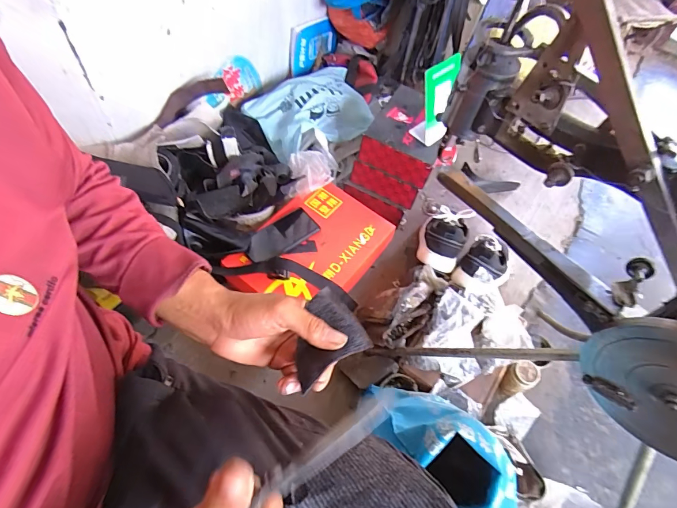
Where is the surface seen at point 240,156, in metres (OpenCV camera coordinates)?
(-0.205, -0.204, 0.799)

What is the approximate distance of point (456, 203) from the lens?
101.3cm

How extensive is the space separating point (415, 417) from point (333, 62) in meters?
0.949

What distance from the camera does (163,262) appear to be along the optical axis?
35.1 cm

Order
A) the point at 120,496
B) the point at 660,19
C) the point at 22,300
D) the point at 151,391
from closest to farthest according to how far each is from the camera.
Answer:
the point at 22,300 < the point at 120,496 < the point at 151,391 < the point at 660,19

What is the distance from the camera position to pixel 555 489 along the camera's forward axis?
63.3 centimetres

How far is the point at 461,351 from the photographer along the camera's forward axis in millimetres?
597

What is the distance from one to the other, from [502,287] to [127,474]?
0.809 m

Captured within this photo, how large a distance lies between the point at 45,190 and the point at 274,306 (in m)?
0.182

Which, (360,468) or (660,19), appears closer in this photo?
(360,468)

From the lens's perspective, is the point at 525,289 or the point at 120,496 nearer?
the point at 120,496

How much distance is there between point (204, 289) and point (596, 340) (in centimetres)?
40.3

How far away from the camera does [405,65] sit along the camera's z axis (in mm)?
1019

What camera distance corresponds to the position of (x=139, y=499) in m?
0.308

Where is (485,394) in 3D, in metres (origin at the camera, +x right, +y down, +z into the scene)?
(0.278, 0.266, 0.720)

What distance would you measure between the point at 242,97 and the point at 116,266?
0.721m

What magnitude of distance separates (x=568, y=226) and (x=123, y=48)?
1.057 meters

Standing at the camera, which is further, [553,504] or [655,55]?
[655,55]

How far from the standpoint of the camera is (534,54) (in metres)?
0.347

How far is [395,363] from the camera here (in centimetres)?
72.1

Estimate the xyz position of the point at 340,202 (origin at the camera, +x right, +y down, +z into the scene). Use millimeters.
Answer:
(4, -113, 837)

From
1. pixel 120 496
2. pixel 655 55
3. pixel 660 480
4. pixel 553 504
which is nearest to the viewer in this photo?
pixel 120 496

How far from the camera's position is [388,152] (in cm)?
80.6
